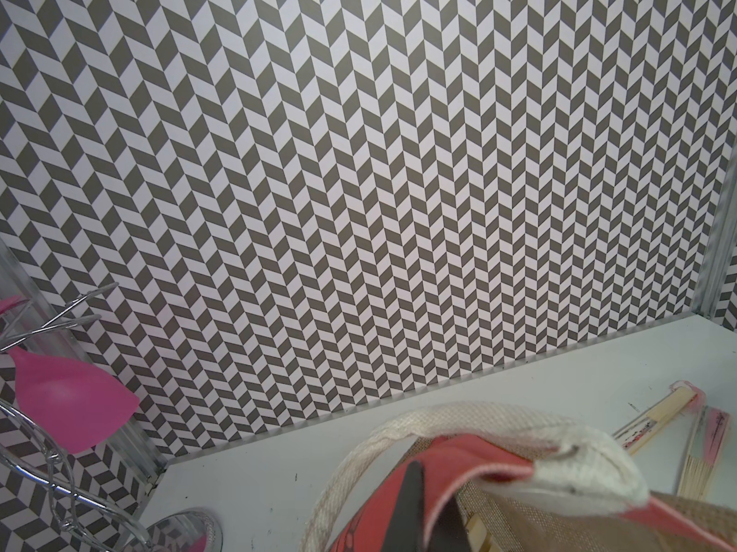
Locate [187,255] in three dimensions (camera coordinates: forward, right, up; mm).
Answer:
(492, -259, 25)

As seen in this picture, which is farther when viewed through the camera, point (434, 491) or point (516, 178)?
point (516, 178)

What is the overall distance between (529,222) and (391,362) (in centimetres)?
34.6

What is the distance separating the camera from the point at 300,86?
42.8 cm

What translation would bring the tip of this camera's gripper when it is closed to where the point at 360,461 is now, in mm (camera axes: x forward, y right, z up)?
(66, -16, -35)

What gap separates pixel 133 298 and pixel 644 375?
0.858 meters

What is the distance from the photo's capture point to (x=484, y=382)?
1.855 ft

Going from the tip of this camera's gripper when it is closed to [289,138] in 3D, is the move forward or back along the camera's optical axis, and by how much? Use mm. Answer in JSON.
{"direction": "forward", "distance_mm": 357}

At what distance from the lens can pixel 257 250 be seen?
0.496 metres

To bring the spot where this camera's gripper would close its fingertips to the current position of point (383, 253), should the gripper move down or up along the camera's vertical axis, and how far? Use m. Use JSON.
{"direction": "up", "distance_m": 0.089}

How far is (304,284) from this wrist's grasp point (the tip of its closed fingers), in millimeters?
445

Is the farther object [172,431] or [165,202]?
[172,431]

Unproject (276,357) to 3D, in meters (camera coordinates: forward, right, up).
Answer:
(0.560, -0.157, -0.138)

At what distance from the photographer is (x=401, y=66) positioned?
1.397 feet

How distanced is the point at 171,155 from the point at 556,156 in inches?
22.09

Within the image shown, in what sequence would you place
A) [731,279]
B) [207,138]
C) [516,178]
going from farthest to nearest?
[731,279], [516,178], [207,138]

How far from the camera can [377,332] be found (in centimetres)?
55.9

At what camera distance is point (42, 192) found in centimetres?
45.2

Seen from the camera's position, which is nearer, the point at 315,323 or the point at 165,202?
the point at 165,202

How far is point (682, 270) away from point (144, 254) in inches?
38.34

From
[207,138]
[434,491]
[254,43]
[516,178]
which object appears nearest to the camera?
[434,491]

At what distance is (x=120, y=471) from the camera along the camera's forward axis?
0.556 meters

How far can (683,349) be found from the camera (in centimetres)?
52.0

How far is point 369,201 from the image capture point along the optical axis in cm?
48.3

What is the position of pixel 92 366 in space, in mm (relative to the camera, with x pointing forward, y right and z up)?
(422, -335, -106)

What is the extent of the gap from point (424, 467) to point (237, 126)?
46.5 cm

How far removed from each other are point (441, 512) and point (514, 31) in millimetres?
541
